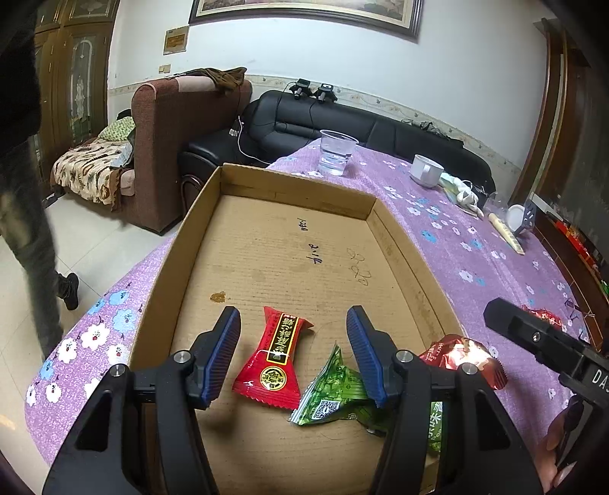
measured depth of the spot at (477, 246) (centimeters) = 32.6
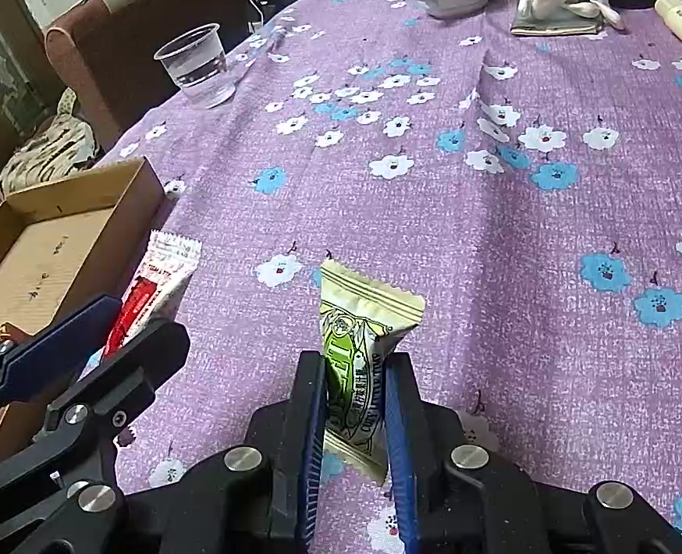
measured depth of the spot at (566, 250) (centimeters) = 20.1
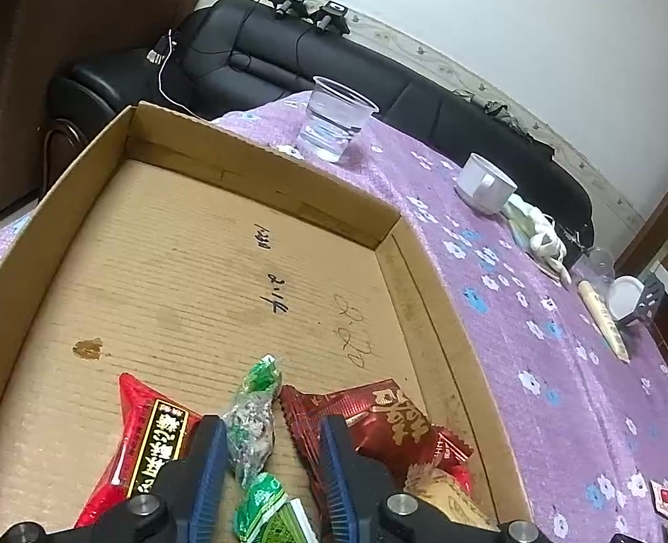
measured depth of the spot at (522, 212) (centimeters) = 61.2
